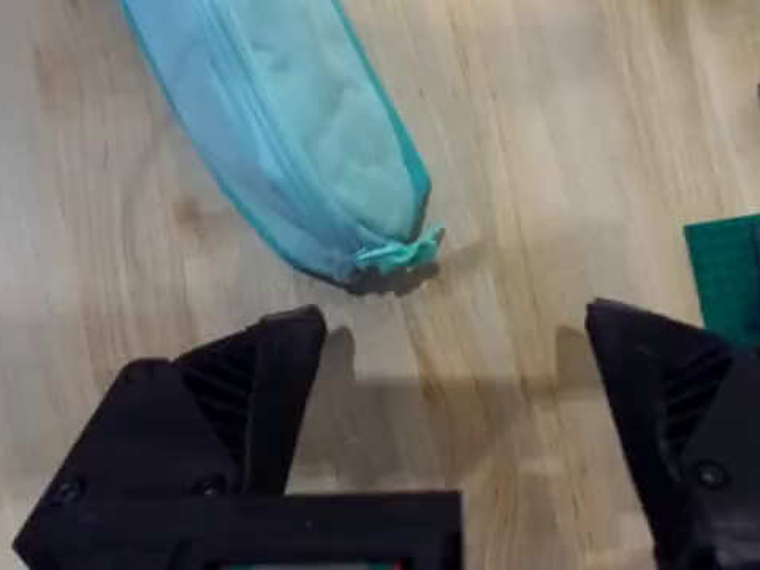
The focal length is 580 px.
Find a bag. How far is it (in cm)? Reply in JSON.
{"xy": [277, 97], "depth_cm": 18.4}
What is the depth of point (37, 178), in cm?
25.8
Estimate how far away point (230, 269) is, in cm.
26.3
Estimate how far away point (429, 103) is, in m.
0.283
